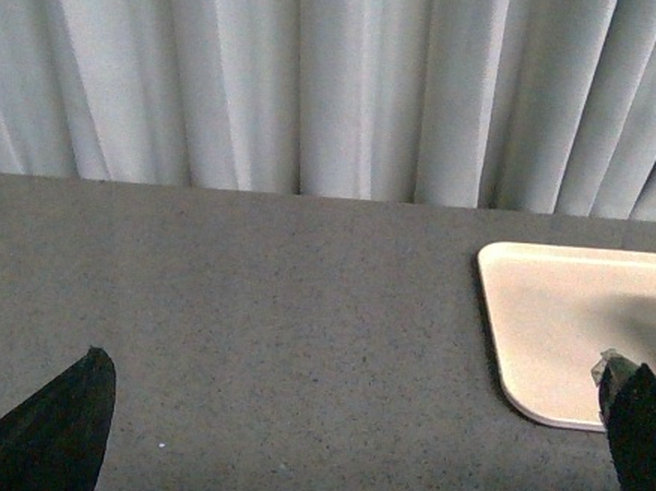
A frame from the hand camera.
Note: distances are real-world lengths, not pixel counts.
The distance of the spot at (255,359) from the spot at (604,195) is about 44cm.
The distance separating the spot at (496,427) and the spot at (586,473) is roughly 6cm.
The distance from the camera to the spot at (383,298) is 54cm.
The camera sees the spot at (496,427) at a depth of 41cm.
